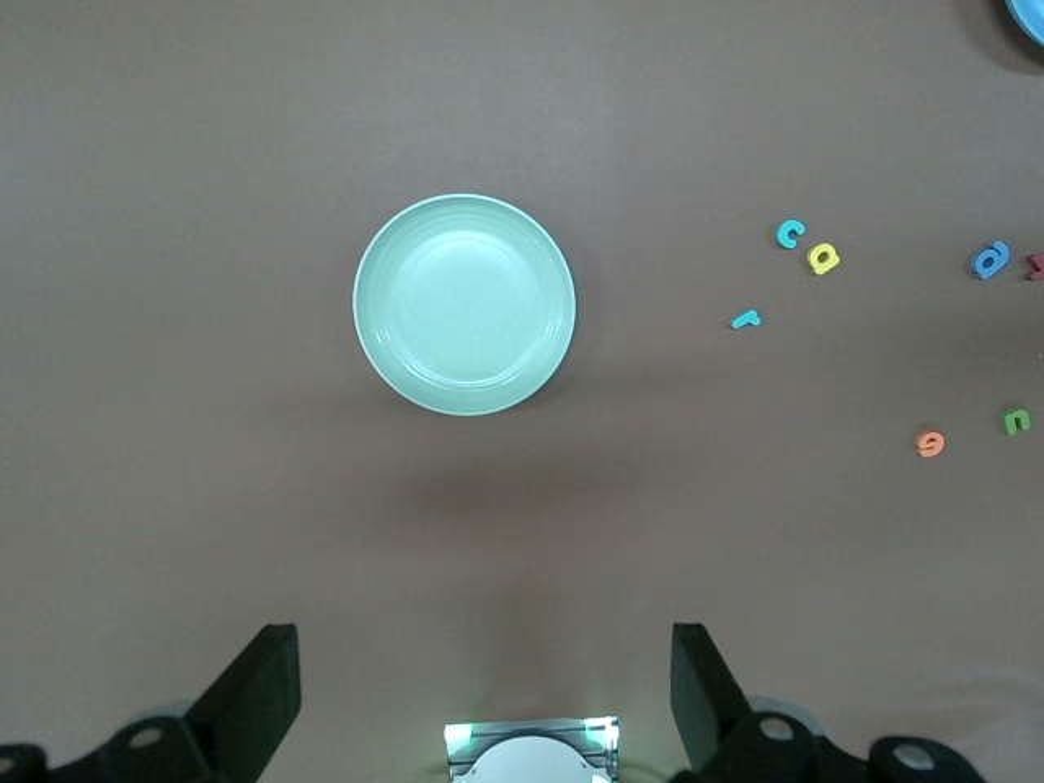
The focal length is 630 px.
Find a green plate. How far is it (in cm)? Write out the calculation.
Location: (465, 300)
Opposite edges: (354, 305), (575, 305)
Size in the image = 575 - 354 = 221 px
True size ≈ 19.7 cm
Distance from the camera = focal length * true size / size in the image = 630 * 19.7 / 221 = 56.2 cm
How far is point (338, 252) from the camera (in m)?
0.58
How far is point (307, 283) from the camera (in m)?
0.58
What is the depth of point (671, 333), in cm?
60.2
